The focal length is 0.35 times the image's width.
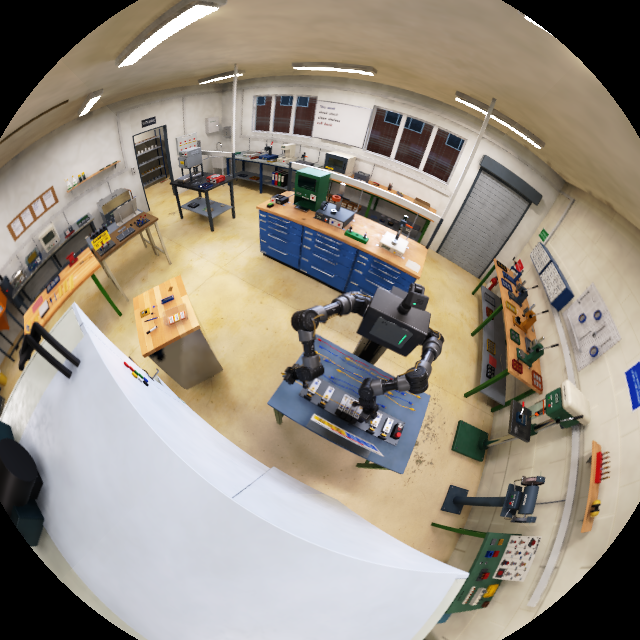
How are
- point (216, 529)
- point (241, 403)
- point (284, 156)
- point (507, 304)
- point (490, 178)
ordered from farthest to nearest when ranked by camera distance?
1. point (284, 156)
2. point (490, 178)
3. point (507, 304)
4. point (241, 403)
5. point (216, 529)

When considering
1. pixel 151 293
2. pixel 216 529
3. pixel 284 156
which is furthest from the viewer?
pixel 284 156

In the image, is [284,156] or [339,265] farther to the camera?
[284,156]

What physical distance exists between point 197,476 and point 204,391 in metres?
2.075

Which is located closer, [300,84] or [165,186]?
[300,84]

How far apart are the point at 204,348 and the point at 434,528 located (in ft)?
9.680

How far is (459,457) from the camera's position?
6.191ft

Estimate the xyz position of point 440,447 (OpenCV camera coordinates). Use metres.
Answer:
(1.362, 1.441, 1.960)

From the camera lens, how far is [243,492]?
0.325m

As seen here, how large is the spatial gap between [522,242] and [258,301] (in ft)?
16.353

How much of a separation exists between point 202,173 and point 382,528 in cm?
580.9

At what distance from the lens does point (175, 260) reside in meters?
3.009

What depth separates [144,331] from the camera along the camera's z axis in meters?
1.274

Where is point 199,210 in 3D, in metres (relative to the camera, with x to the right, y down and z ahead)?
(-2.314, -2.103, 3.465)

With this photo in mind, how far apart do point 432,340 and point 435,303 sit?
255.7 centimetres

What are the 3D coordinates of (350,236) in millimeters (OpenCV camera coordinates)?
(342, -936, 2351)

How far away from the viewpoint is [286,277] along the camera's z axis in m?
3.081

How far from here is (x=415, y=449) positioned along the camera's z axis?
1.940 meters

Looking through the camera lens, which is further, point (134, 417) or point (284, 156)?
point (284, 156)

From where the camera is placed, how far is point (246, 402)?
2026mm

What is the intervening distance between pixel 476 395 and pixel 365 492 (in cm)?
196.0

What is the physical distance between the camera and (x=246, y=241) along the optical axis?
3.460 m

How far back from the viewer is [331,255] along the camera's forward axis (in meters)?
2.591
